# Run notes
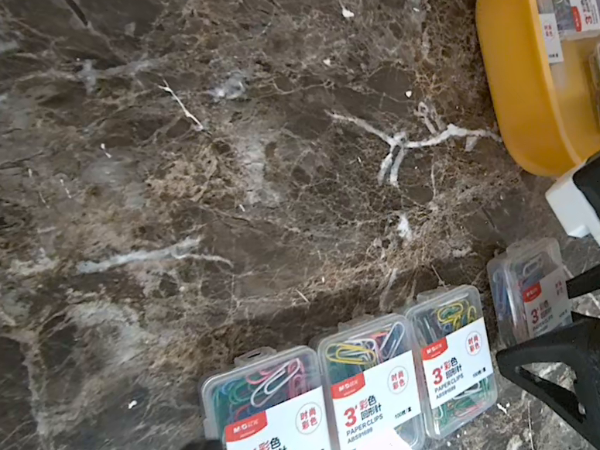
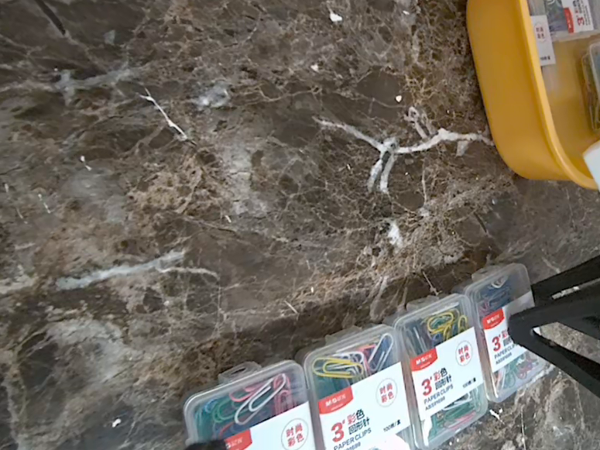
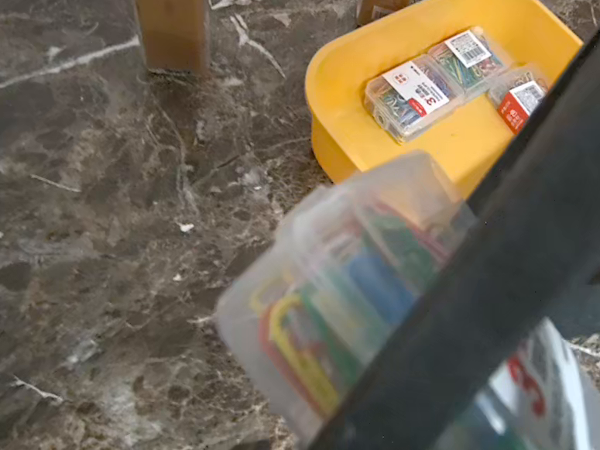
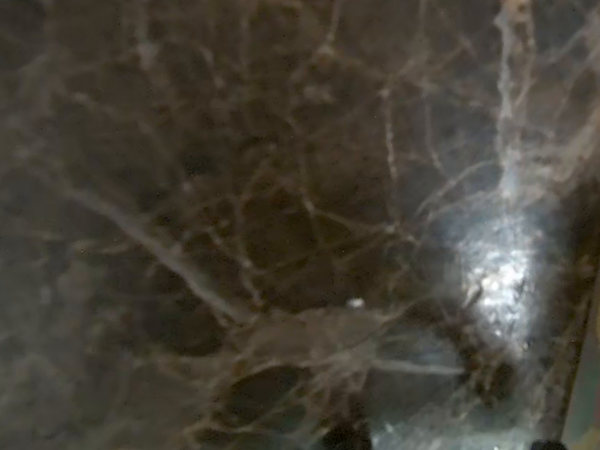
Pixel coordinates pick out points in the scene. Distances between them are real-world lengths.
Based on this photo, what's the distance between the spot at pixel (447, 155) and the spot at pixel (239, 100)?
3.2 centimeters
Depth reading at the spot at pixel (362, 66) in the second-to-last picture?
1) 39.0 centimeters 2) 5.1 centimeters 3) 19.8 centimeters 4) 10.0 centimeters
1
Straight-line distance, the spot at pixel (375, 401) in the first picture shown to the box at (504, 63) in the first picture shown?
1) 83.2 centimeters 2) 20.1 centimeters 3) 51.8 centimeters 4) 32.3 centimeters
2
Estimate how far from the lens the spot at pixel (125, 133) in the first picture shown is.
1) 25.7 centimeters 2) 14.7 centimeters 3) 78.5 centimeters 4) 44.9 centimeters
1
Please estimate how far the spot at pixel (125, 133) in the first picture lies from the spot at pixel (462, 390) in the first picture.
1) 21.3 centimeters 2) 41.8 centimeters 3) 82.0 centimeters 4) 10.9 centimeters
1
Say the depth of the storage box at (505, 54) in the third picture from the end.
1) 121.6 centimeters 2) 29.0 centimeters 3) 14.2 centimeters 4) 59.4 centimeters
2
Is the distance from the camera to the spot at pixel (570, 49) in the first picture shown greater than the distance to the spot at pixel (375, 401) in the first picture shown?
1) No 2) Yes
2
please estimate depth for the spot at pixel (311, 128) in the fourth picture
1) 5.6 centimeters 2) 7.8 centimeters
2
